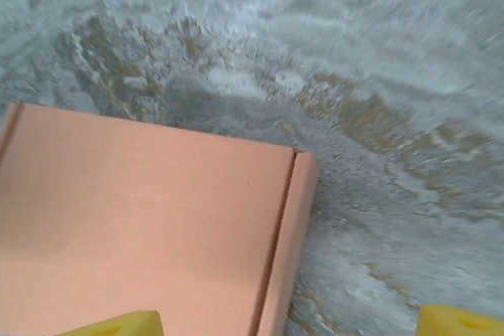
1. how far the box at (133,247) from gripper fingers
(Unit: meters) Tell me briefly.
The box at (133,247) sits 0.094 meters from the gripper's fingertips.
